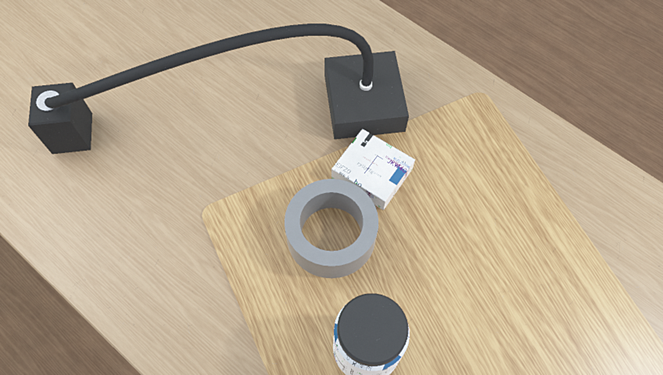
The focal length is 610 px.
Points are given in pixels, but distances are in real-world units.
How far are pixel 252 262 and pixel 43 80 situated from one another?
1.365 ft

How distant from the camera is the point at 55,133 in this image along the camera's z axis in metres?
0.778

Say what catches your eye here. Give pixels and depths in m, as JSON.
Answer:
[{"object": "box", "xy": [374, 167], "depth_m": 0.786}, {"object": "jar", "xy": [370, 335], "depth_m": 0.613}]

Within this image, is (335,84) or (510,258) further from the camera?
(335,84)

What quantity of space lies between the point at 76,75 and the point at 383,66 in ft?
1.444

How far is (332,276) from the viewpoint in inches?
29.30

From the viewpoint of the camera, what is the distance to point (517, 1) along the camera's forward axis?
211.1 centimetres

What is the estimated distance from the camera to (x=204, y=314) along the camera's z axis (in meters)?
0.734

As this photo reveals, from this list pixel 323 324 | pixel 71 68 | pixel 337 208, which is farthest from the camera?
pixel 71 68

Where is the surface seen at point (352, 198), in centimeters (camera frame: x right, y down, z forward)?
(2.5, 1.3, 74.6)

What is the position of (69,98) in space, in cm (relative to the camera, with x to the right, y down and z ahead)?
(-29.6, -10.0, 69.3)

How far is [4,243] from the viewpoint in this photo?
5.641ft

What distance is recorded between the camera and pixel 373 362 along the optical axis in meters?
0.602

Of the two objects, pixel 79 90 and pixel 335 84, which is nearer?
pixel 79 90

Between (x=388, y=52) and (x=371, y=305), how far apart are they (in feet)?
1.242

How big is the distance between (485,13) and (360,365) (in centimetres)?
173.2

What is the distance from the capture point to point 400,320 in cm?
62.0

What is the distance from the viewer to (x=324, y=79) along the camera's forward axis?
2.894 ft
